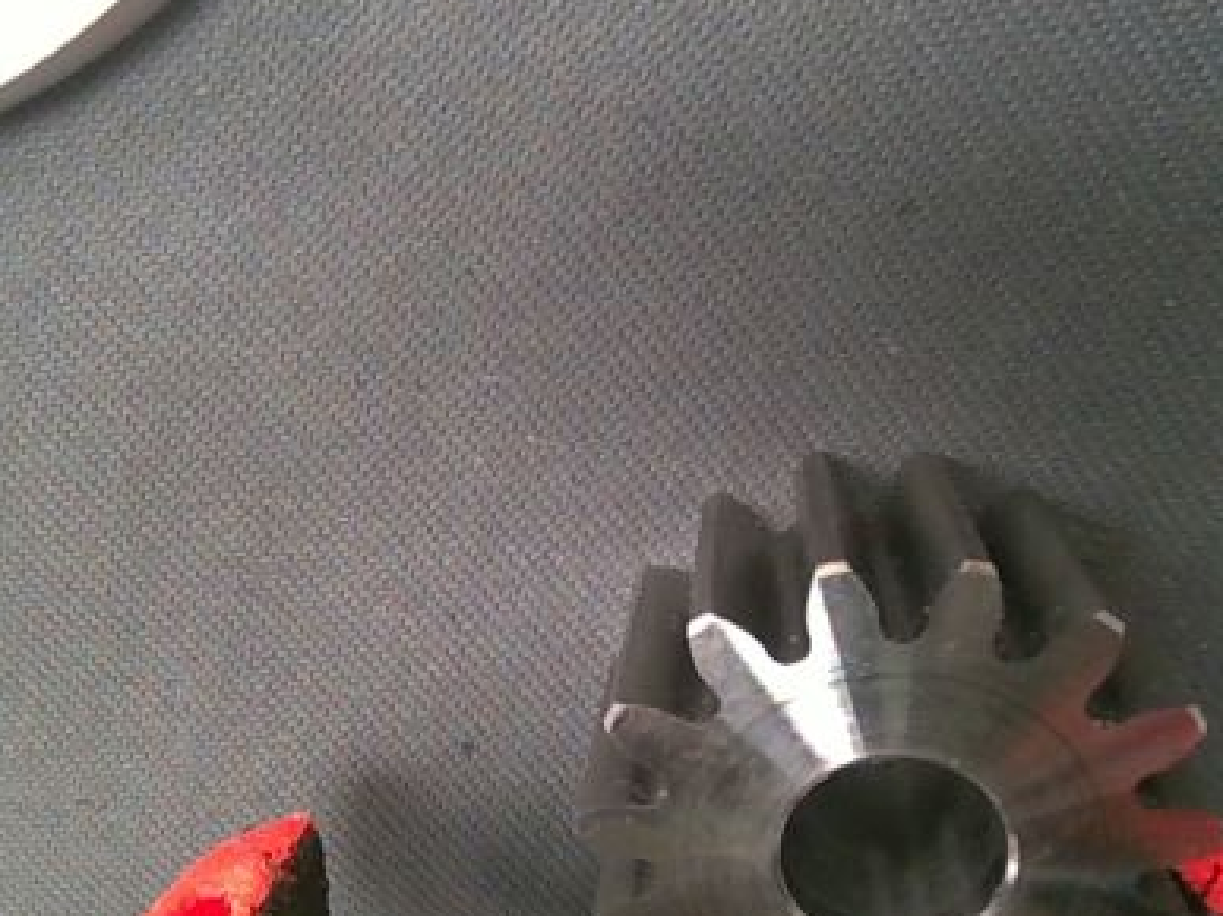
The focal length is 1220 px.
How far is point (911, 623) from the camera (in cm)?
7.5
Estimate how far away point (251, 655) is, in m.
0.106
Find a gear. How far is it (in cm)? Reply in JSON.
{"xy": [864, 794], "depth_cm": 8.5}
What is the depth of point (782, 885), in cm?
8.1
